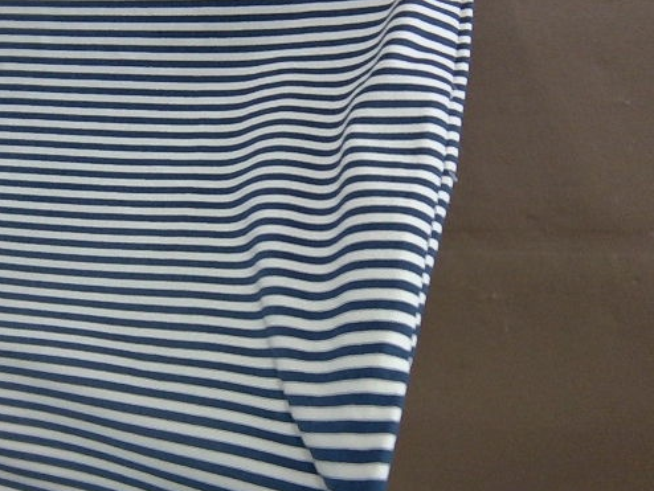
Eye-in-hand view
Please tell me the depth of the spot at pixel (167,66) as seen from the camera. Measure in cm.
roughly 24.1 centimetres

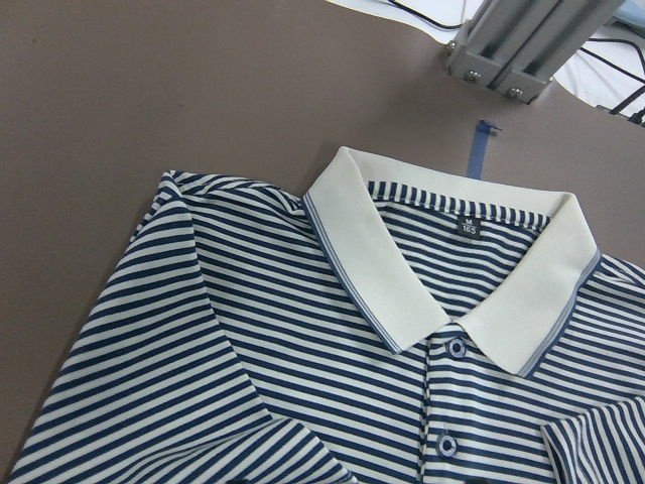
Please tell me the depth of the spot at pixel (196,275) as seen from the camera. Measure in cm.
roughly 23.3 centimetres

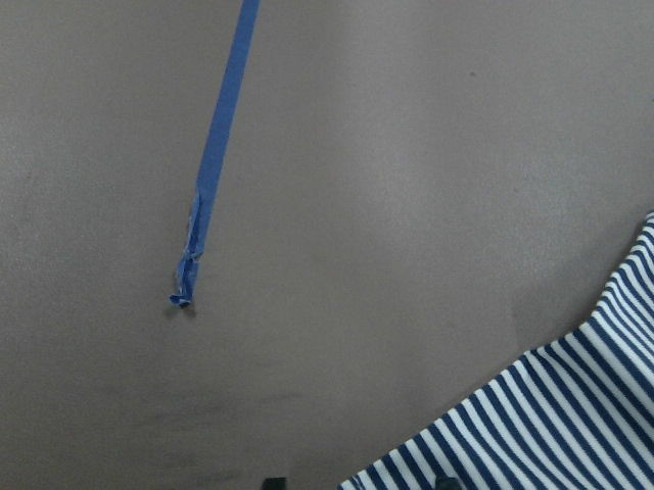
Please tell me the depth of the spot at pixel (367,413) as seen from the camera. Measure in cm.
roughly 16.8 centimetres

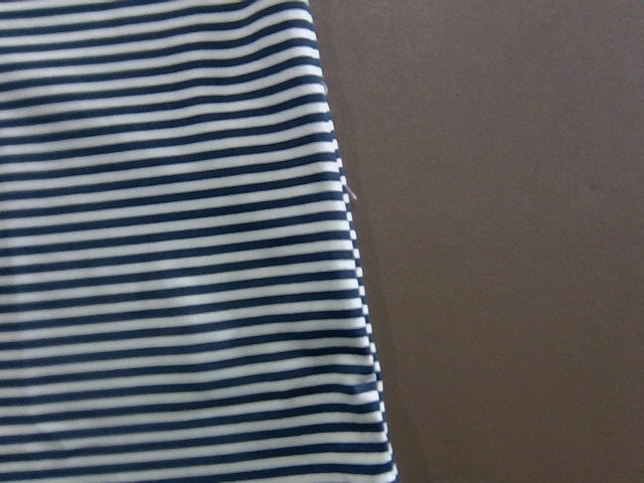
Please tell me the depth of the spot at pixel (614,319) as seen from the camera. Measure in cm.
roughly 15.6 centimetres

